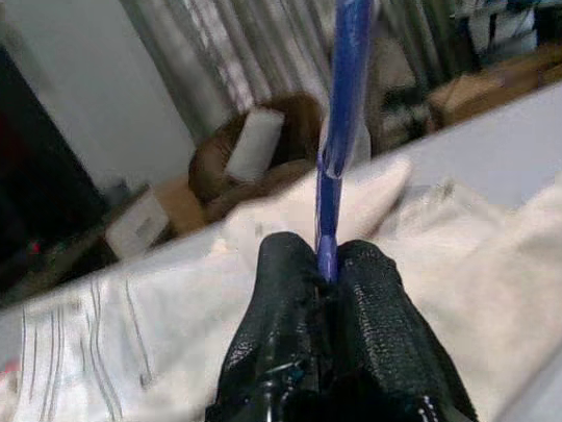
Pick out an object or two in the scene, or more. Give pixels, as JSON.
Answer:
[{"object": "blue hanger", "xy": [346, 87]}]

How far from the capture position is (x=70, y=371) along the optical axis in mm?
366

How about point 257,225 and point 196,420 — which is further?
point 257,225

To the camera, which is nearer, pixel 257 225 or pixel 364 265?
pixel 364 265

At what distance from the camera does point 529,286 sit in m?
0.259

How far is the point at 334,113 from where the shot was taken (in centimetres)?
7.1

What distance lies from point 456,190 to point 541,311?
19.7 centimetres

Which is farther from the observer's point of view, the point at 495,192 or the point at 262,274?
the point at 495,192

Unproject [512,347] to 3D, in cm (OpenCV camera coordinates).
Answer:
(13.4, 7.9, 24.0)

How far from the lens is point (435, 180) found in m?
0.495

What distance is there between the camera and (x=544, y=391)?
0.712 ft

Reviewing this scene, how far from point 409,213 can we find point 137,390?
0.298 meters

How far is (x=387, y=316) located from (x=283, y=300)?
1.7 centimetres

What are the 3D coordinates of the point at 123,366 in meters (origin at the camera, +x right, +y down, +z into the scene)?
(-0.128, 0.126, 0.342)

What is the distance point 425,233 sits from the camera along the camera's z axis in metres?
0.388

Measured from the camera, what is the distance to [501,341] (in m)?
0.245

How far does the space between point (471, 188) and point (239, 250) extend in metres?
0.254

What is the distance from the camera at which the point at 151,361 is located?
33.3 cm
